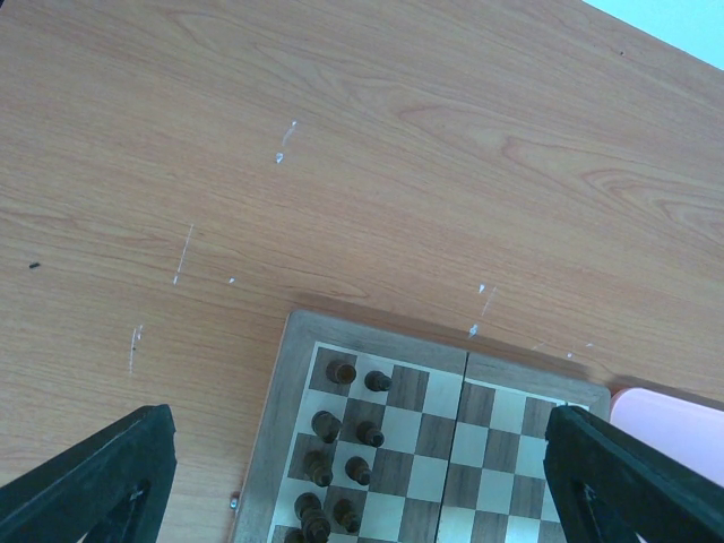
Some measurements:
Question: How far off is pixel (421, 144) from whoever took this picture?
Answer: Around 40 centimeters

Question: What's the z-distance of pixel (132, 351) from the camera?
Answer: Around 31 centimeters

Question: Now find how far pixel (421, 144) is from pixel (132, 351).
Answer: Around 29 centimeters

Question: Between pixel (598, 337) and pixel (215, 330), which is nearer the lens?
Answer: Pixel (215, 330)

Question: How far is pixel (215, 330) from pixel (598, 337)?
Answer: Around 35 centimeters

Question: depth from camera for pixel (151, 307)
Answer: Around 32 centimeters

